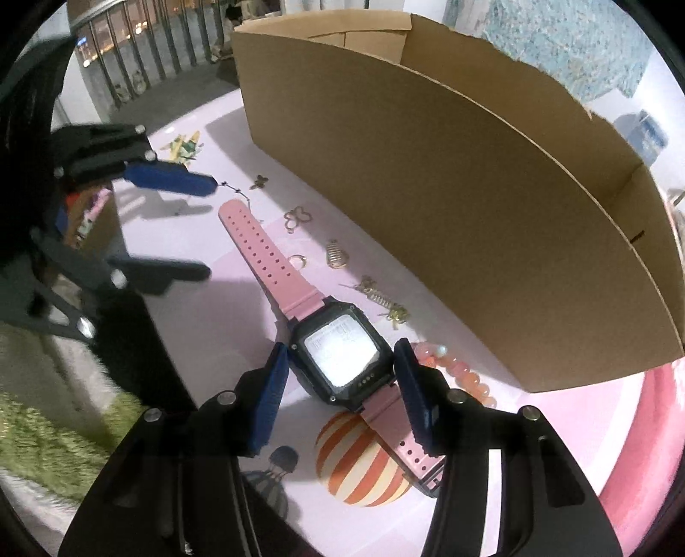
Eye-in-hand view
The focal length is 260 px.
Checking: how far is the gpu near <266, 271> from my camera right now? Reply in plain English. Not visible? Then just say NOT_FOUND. NOT_FOUND
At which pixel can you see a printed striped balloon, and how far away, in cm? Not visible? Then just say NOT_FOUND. <360, 463>, 12.1 centimetres
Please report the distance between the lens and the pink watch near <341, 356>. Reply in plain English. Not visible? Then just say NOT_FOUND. The depth of the pink watch near <341, 356> is 12.4 centimetres.
